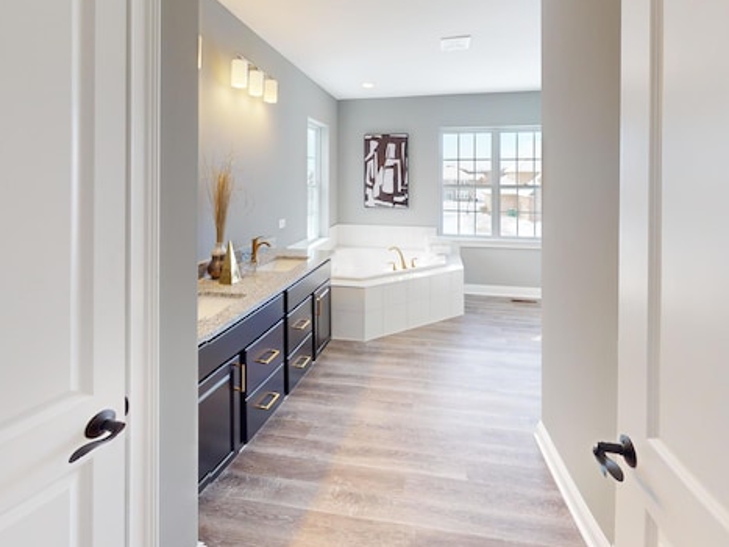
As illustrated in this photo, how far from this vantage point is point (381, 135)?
6.68 metres

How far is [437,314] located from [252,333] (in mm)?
2949

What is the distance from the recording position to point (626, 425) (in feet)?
3.13

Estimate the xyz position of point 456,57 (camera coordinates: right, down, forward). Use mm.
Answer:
(872, -2045, 4772)

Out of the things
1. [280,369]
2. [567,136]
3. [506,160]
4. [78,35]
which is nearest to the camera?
[78,35]

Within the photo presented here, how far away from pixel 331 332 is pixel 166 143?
3224 mm

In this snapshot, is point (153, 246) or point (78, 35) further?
point (153, 246)

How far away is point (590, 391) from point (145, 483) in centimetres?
150

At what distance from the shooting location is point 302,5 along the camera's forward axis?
11.6 ft

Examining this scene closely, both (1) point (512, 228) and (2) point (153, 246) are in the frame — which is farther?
(1) point (512, 228)

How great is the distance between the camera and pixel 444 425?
2.87 metres

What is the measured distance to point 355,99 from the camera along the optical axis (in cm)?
671

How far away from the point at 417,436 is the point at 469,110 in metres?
4.88

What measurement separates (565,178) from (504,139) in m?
4.64

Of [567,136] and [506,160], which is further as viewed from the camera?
[506,160]

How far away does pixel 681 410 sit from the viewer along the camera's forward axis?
75cm

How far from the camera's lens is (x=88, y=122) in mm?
1018

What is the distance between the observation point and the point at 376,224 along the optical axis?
22.5ft

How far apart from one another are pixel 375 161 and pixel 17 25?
601 centimetres

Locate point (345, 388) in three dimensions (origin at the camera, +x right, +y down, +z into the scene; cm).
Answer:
(-13, 78, 343)

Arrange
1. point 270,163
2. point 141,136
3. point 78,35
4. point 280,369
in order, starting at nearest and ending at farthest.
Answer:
1. point 78,35
2. point 141,136
3. point 280,369
4. point 270,163

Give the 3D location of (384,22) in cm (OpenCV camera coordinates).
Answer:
(16, -191, 384)

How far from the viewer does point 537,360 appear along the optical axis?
4.00 m
